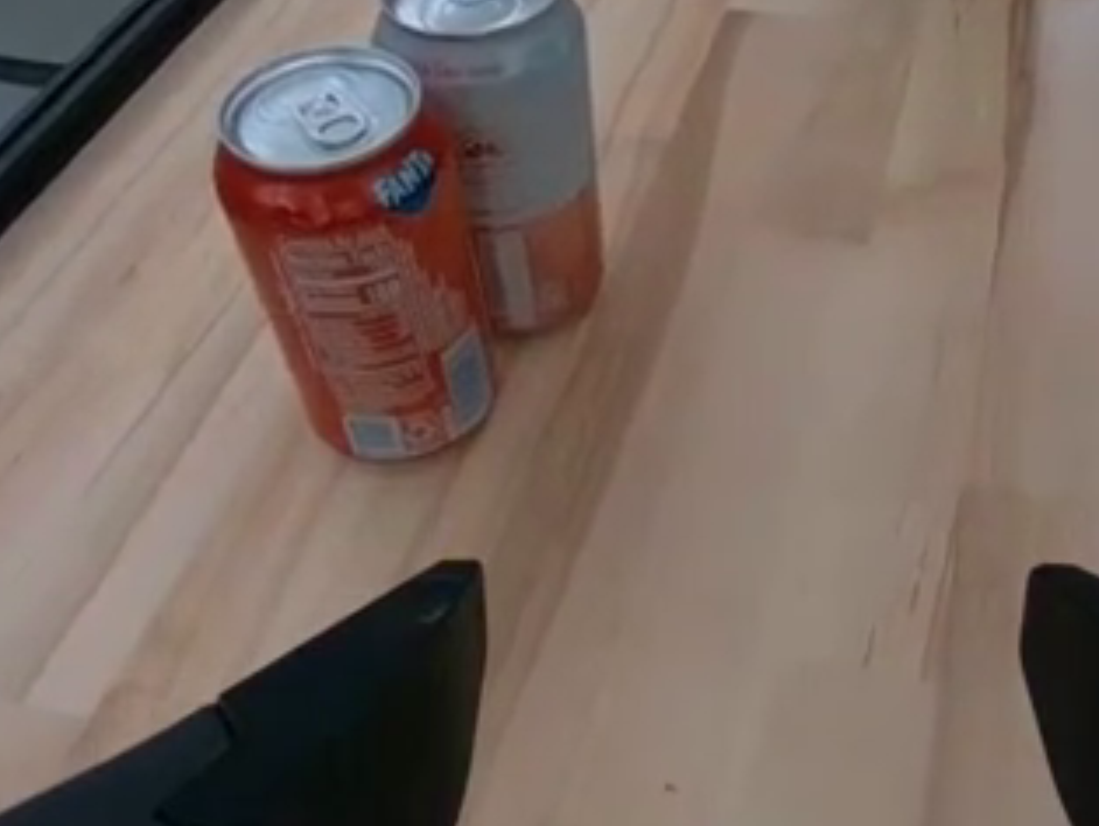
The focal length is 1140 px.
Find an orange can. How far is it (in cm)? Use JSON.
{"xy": [341, 169], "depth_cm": 28.7}
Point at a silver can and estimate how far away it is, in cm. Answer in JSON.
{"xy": [481, 22], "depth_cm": 32.6}
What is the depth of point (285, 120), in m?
0.30
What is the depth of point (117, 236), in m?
0.45
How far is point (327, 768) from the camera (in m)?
0.07
